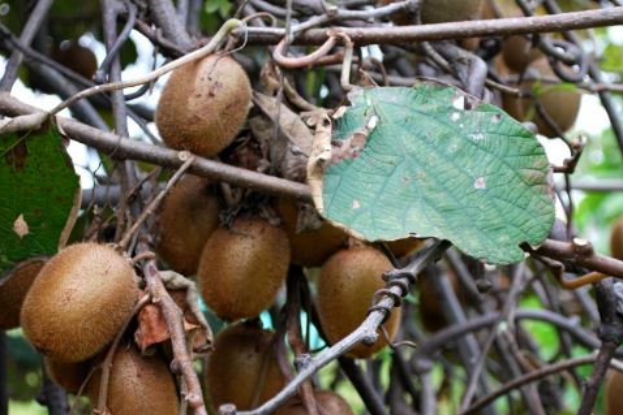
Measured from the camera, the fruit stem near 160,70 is 35.6 inches away.
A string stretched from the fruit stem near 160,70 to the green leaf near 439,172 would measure 6.3 inches.
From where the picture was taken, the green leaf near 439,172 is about 35.2 inches away.
